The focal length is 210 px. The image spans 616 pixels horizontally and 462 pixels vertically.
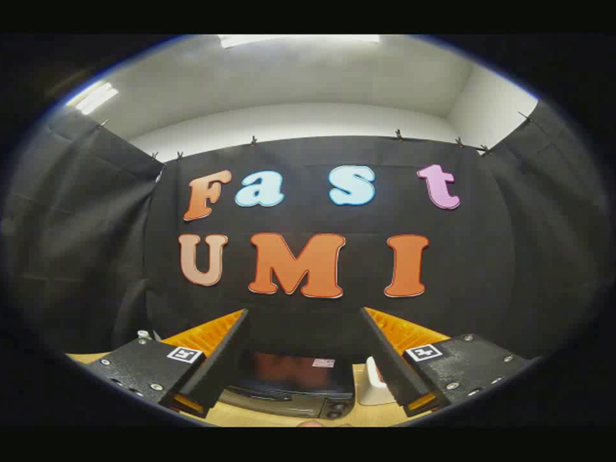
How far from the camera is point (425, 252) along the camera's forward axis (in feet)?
2.43

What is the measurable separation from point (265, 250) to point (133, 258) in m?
0.83

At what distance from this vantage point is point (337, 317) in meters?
0.75

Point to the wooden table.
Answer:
(250, 417)

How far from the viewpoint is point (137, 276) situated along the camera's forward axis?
89.4 centimetres

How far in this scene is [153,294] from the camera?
916mm

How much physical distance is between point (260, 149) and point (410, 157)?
2.388 feet

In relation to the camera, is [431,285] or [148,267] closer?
[431,285]

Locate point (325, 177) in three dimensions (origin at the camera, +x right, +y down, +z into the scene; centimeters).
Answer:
(7.6, -26.4, 87.2)

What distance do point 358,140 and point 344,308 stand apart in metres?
0.85

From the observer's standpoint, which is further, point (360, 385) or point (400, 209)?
point (400, 209)

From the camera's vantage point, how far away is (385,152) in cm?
85.5

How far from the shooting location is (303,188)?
2.878 ft

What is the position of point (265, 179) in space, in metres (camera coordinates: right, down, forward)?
(-0.194, -0.269, 0.925)

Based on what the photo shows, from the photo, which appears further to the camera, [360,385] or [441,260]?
[441,260]

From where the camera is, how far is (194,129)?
176.9cm

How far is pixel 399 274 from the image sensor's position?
2.433 feet

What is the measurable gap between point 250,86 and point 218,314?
2197 millimetres
